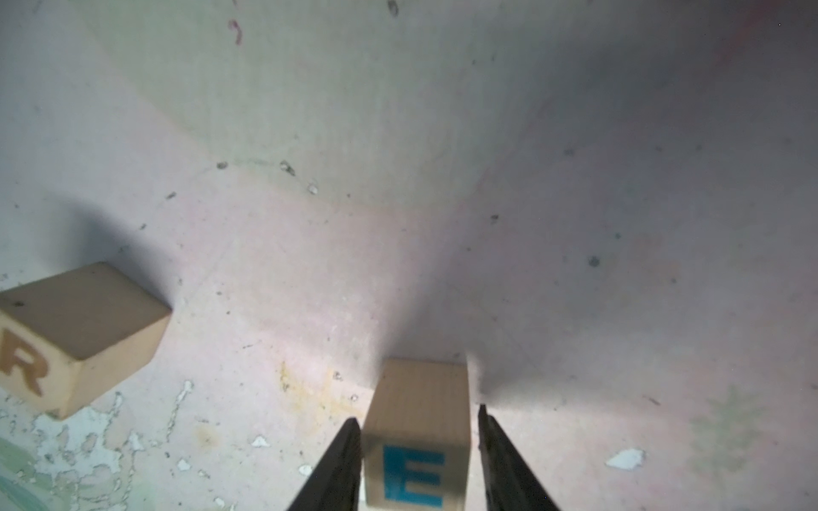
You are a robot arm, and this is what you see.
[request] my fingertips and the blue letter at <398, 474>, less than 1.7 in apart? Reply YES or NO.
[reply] YES
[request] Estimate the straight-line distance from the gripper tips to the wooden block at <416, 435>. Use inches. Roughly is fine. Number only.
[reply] 1
